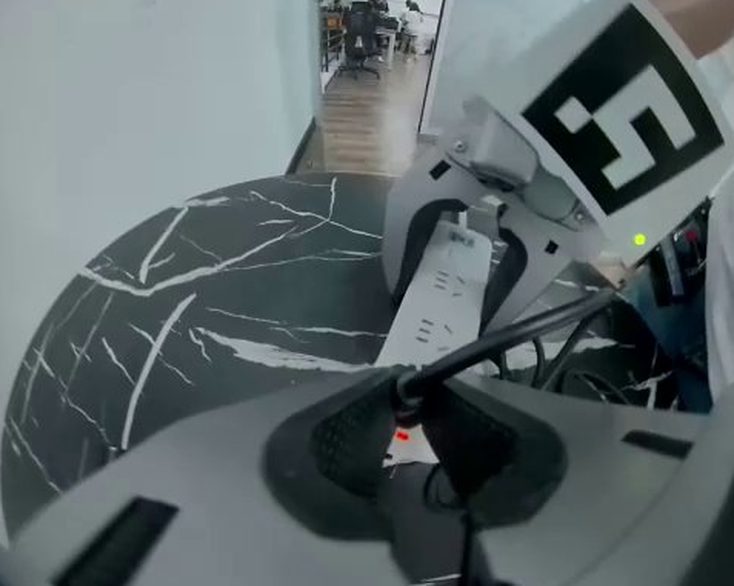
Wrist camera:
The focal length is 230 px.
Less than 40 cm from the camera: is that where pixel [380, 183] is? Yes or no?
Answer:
Yes.
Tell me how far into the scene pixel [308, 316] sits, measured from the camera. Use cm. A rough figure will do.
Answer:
17 cm.
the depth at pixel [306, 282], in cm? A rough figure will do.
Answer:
19 cm.
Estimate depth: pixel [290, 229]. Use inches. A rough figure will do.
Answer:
8 in.
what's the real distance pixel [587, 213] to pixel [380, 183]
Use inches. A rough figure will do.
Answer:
9 in.
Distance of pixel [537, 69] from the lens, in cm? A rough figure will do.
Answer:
4 cm.
